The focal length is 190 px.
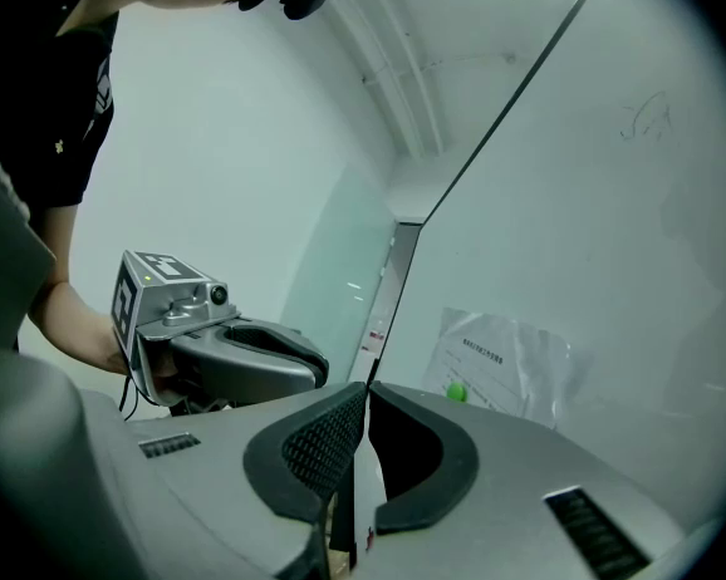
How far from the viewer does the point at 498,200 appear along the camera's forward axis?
22.4 cm

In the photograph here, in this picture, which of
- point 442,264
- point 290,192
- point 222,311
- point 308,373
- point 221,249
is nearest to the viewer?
point 308,373

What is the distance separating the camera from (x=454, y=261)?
0.331 metres

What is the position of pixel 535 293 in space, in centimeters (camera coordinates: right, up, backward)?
(14.6, -0.3, -12.8)

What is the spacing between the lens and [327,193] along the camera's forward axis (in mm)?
1345

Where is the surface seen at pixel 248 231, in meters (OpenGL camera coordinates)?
(-0.647, 0.326, -0.957)

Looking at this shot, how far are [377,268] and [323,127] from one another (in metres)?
1.323

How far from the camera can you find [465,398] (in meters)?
0.172

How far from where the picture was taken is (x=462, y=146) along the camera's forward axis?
1.795m

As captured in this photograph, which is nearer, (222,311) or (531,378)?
(531,378)

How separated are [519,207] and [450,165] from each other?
2276mm

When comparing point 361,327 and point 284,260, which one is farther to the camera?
point 361,327

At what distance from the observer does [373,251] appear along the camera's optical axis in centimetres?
180.6

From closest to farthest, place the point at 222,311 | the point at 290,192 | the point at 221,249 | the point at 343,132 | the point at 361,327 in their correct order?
the point at 222,311
the point at 221,249
the point at 290,192
the point at 343,132
the point at 361,327

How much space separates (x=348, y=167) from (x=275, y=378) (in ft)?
5.583

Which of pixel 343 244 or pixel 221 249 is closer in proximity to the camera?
pixel 221 249

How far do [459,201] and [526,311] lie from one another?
34.9cm

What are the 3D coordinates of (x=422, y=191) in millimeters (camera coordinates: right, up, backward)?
(655, 1090, -1903)

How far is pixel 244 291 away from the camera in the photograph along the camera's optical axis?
1.006 metres

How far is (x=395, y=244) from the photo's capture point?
6.510 feet

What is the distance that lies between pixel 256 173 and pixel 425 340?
3.919 feet

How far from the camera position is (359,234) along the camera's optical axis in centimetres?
163.0

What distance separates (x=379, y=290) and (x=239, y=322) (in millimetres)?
1825
